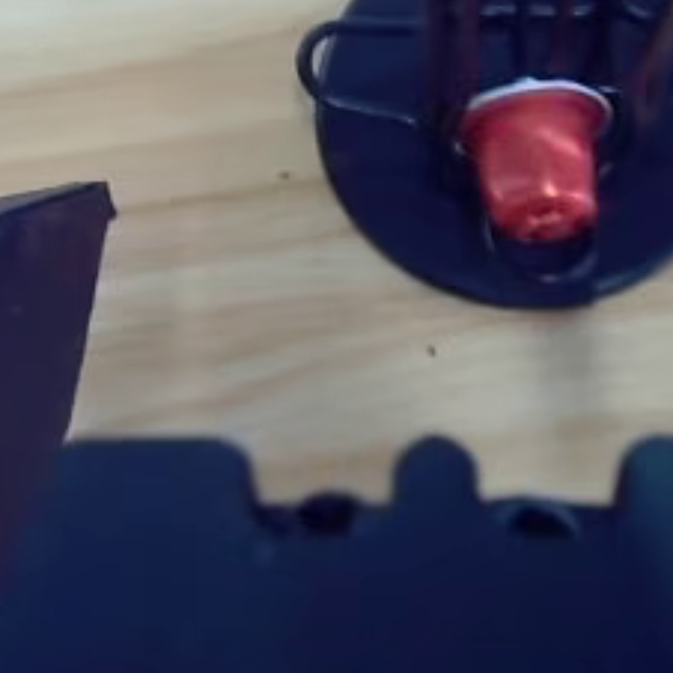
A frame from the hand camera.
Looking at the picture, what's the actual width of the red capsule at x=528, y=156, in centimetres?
Maybe 2.8 centimetres.
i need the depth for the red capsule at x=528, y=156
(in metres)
0.186 metres from the camera.
